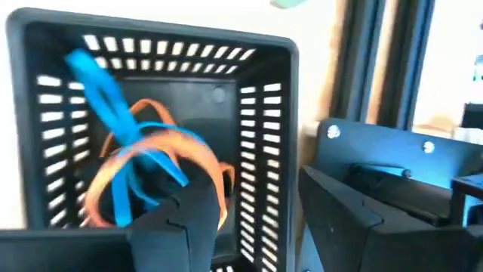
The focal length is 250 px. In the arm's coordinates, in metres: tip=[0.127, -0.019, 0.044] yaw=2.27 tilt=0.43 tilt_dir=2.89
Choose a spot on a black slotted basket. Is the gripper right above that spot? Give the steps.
Black slotted basket: at (181, 92)
Where the gripper would land: (224, 152)
Gap right in the image ≈ -0.027 m
Gap up in the image ≈ 0.039 m
Image right, in the arm's axes = (cos(yaw), sin(yaw)) = (cos(2.27), sin(2.27)) = (-0.644, 0.765)
Image up, in the arm's axes = (-sin(yaw), cos(yaw)) = (-0.765, -0.644)
Move = gap right × image right + gap up × image up = -0.027 × (-0.644, 0.765) + 0.039 × (-0.765, -0.644) = (-0.012, -0.046) m
Target = tip + move = (0.127, -0.019) + (-0.012, -0.046) = (0.115, -0.065) m
Length of the move = √((-0.012)² + (-0.046)²) = 0.048 m
Lined up (within 0.02 m)? 0.048 ≥ 0.02, so no
